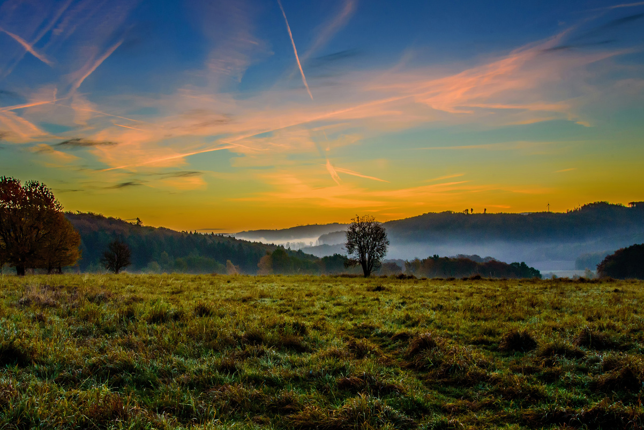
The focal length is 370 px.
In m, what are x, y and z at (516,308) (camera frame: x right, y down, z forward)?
(7.08, 3.45, 13.94)

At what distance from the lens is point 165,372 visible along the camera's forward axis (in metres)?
6.52

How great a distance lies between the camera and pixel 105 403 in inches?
189

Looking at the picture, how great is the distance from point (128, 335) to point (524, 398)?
7.91m

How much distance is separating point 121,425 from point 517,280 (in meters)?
35.8

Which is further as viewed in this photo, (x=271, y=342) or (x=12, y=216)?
(x=12, y=216)

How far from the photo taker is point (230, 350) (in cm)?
787

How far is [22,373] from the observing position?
19.0 feet

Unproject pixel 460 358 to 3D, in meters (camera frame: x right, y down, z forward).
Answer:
(2.83, 2.99, 7.83)

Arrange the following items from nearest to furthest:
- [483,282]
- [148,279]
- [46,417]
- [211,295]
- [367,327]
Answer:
[46,417] → [367,327] → [211,295] → [148,279] → [483,282]

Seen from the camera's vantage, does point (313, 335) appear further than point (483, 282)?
No

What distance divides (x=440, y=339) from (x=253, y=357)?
4604 millimetres

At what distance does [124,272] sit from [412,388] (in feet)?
104

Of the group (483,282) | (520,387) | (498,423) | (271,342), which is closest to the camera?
(498,423)

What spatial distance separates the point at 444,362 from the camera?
776cm

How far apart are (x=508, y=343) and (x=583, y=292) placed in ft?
50.5

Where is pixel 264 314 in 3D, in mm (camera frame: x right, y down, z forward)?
(-1896, 3261, 11895)

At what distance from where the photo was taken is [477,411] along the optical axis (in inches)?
237

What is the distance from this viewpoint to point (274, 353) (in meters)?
7.88

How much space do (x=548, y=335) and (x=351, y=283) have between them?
684 inches

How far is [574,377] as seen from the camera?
7.19 meters

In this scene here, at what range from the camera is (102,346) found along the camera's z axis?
7.36m

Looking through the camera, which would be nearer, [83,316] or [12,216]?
[83,316]
